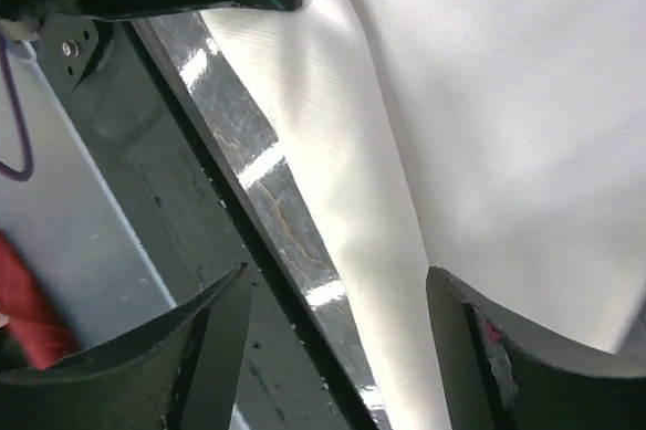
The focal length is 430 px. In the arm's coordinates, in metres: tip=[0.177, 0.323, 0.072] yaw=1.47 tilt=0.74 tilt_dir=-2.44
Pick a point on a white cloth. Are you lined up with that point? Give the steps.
White cloth: at (485, 114)
Spot straight below the gripper: (387, 240)
Gap right in the picture: about 0.027 m
Gap up in the picture: about 0.050 m
Picture right, in the arm's axes = (cos(yaw), sin(yaw)) = (cos(1.47), sin(1.47)) = (0.101, 0.995)
Picture up, in the arm's axes = (-sin(yaw), cos(yaw)) = (-0.995, 0.101)
Move = gap right * picture right + gap up * picture up = 0.027 * (0.101, 0.995) + 0.050 * (-0.995, 0.101) = (-0.047, 0.032) m
New position = tip + move = (0.177, 0.323) + (-0.047, 0.032) = (0.130, 0.355) m
Distance to move = sqrt((-0.047)^2 + 0.032^2) = 0.057 m
Lined up (within 0.02 m)? 0.057 >= 0.02, so no
